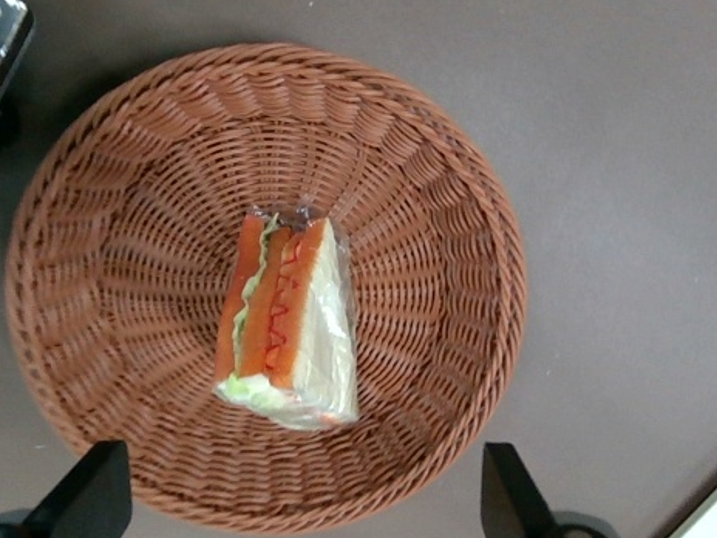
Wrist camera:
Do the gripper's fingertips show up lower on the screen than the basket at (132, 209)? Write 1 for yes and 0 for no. 1
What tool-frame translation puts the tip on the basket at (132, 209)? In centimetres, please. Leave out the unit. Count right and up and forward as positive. -12.0, +5.0, +20.5
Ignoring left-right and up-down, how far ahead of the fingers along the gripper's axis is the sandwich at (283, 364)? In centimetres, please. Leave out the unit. 10.3
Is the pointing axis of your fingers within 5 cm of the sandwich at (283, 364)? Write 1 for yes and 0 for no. 1
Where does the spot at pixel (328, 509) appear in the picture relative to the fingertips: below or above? below
